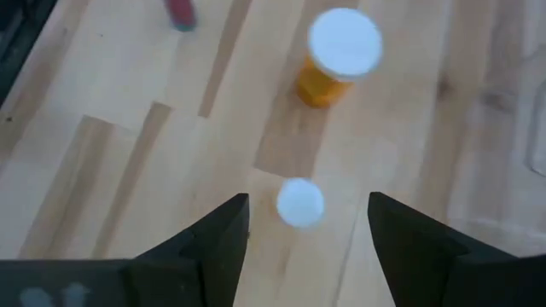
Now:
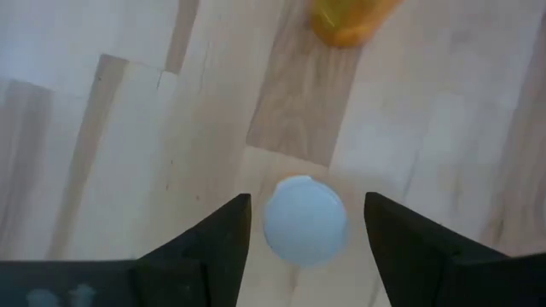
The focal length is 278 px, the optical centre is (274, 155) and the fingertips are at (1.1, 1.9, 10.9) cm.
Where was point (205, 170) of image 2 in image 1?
[222, 184]
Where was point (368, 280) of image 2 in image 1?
[338, 255]
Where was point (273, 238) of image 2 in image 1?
[284, 214]
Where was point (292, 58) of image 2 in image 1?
[285, 112]
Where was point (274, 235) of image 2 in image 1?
[284, 213]
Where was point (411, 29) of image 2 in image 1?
[359, 99]
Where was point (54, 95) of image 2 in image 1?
[113, 127]
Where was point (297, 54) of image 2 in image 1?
[288, 110]
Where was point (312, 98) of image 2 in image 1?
[298, 138]
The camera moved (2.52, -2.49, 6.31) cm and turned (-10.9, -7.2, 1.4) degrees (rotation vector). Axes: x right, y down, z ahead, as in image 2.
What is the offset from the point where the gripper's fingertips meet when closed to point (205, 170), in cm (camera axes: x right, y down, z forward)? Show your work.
Same point in image 1: (222, 184)
Lens distortion: small
Corrected for the turn = (222, 184) rotated by (10.9, 7.2, -1.4) degrees = (258, 132)
Parallax in x = 258 − 205 = 53 px
Pixels from centre = 258 − 274 = -16 px
Depth = (focal length × move right − pixels from centre × move ahead) / parallax = (278 × 2.52 − (-16) × 6.31) / 53 = (700.56 − (-100.96)) / 53 = 801.52 / 53 = 15.1 cm
Right of the camera = (x − centre x) × depth / focal length = (205 − 274) × 15.1 / 278 = -3.7 cm
Down from the camera = (y − centre y) × depth / focal length = (170 − 155) × 15.1 / 278 = 0.8 cm
From the fingertips = (right, down, depth) − fingertips = (-3.7, 0.8, 15.1) − (1.1, 1.9, 10.9) = (-4.8, -1.1, 4.2) cm
Between the fingers? no
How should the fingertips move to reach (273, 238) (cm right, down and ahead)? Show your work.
Same point in image 1: (284, 214)
Lens distortion: small
Corrected for the turn = (284, 214) rotated by (10.9, 7.2, -1.4) degrees = (320, 160)
Parallax in y = 160 − 238 = -78 px
Pixels from centre = 160 − 155 = 5 px
Depth = (focal length × move down − pixels from centre × move ahead) / parallax = (278 × (-2.49) − 5 × 6.31) / (-78) = (-692.22 − 31.55) / (-78) = -723.77 / (-78) = 9.3 cm
Right of the camera = (x − centre x) × depth / focal length = (273 − 274) × 9.3 / 278 = 0.0 cm
Down from the camera = (y − centre y) × depth / focal length = (238 − 155) × 9.3 / 278 = 2.8 cm
From the fingertips = (right, down, depth) − fingertips = (0.0, 2.8, 9.3) − (1.1, 1.9, 10.9) = (-1.1, 0.9, -1.6) cm
Between the fingers? yes
